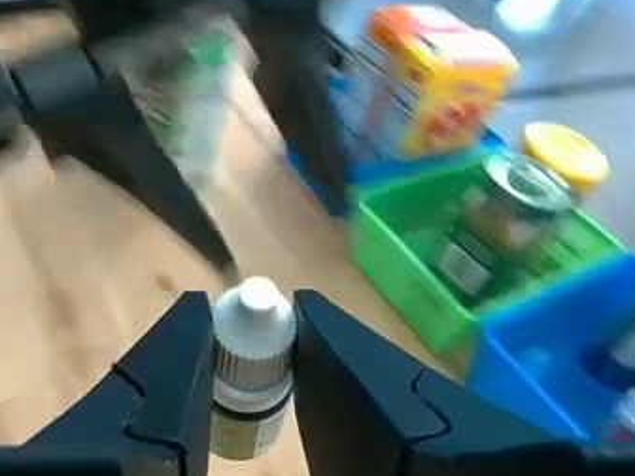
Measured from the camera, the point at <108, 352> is 13.5 inches away.
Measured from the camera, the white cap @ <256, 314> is 3.8 inches away.
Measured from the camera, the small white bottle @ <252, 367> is 3.8 inches away.
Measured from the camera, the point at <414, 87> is 17.1 inches away.
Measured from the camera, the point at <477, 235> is 15.3 inches away.
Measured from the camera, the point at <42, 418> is 11.9 inches away.
